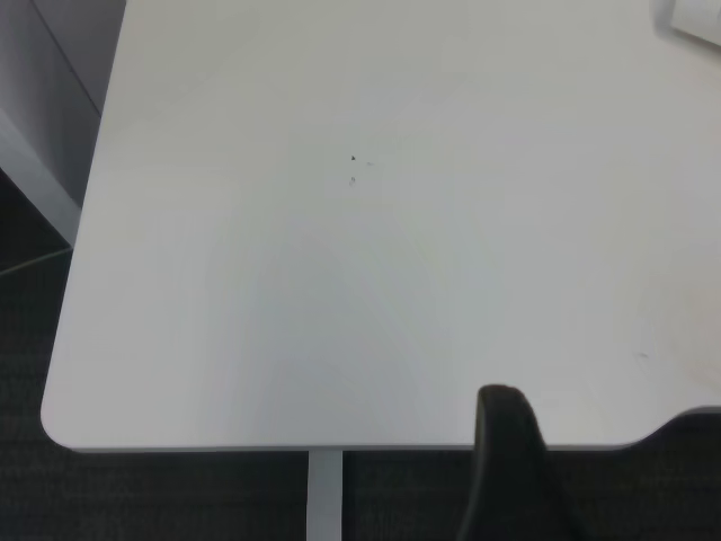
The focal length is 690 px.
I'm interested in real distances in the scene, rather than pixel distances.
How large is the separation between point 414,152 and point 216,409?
0.26 meters

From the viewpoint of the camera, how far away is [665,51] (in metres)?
0.60

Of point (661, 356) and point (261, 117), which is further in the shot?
point (261, 117)

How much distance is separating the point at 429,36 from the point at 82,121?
1.789ft

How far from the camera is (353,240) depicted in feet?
1.78

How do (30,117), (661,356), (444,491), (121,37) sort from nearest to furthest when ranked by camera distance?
(661,356) < (121,37) < (30,117) < (444,491)

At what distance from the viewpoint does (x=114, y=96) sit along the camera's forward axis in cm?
61.7

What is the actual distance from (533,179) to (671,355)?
16.9cm

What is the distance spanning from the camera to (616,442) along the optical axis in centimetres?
46.3

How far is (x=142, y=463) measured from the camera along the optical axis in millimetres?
1434

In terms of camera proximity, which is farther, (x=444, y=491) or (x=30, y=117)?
(x=444, y=491)

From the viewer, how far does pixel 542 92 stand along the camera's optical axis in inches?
23.14

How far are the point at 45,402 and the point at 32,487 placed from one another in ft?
3.54

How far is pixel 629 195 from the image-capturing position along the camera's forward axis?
1.775ft

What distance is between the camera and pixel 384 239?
0.54 m

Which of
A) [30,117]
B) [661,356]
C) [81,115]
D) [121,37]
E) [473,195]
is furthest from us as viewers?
[81,115]

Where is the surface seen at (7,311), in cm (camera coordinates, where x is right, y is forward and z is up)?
(-82.2, 158.9, -7.5)

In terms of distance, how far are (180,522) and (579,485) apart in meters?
0.79

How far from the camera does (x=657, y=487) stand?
135.2cm

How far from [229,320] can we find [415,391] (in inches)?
5.88

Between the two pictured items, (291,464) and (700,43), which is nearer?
(700,43)

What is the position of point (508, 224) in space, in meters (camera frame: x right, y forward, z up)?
(0.109, 0.538, 0.042)

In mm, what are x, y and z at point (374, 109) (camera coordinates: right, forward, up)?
(5, 593, 145)
